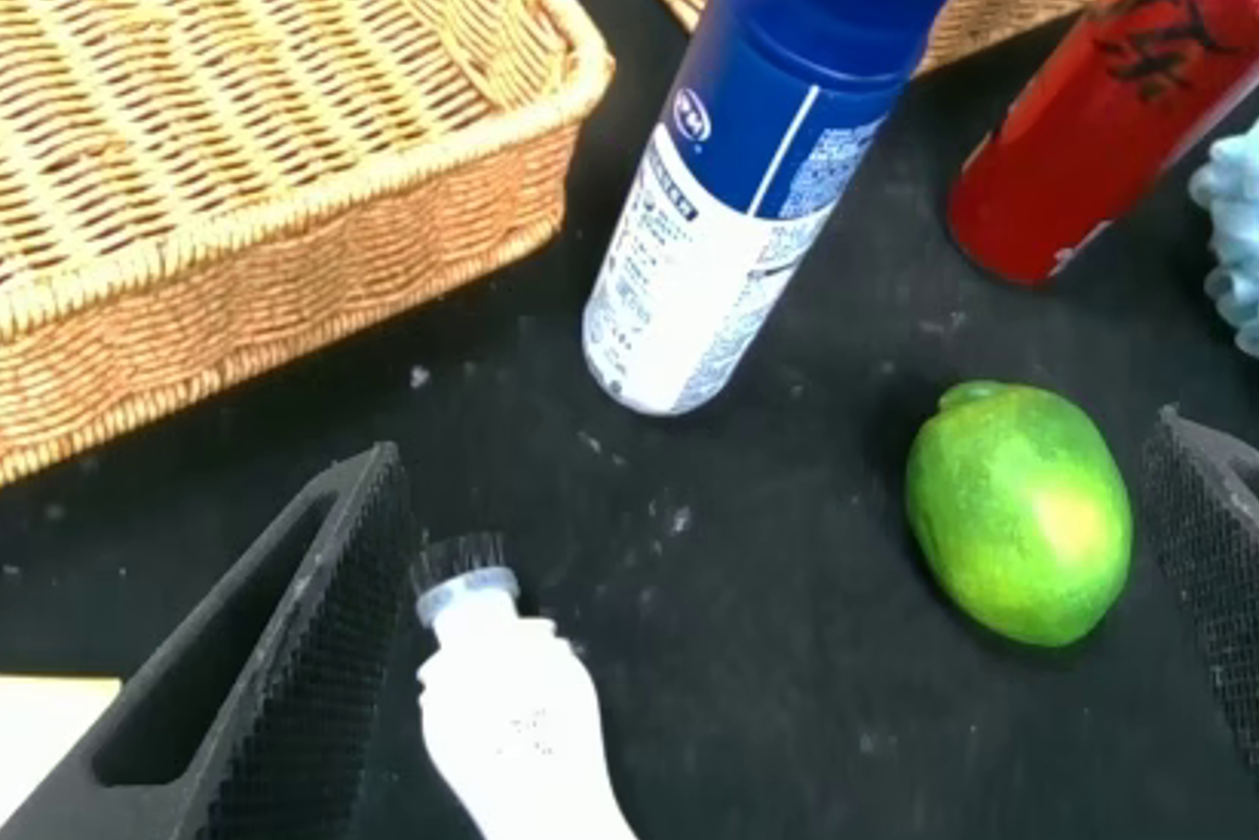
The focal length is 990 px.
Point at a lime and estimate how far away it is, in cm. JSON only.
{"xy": [1015, 498], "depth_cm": 28.1}
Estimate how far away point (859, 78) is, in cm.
20.1
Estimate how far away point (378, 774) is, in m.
0.252
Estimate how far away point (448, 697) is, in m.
0.238
